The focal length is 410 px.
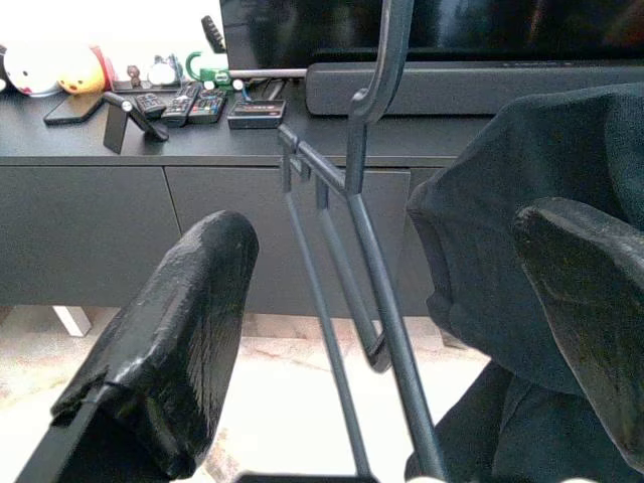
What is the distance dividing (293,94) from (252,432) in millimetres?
724

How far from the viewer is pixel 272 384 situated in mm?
964

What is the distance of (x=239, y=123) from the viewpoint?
740 mm

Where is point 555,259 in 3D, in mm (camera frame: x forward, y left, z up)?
(85, -49, -4)

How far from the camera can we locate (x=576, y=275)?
0.079 m

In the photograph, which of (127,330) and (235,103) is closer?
(127,330)

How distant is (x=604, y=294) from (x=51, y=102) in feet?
3.555

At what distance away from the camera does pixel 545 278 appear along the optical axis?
0.090 m

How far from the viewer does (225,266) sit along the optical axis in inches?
3.00

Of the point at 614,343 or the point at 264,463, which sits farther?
the point at 264,463

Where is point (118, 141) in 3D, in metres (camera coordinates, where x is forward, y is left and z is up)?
(0.681, 0.346, 0.163)

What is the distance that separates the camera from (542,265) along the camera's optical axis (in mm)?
91

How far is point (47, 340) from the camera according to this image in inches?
42.59

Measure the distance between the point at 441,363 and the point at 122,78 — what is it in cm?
103.7

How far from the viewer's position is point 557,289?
0.086 metres

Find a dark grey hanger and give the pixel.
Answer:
(353, 252)

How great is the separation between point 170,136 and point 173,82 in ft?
0.909

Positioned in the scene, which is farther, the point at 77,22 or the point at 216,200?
the point at 77,22
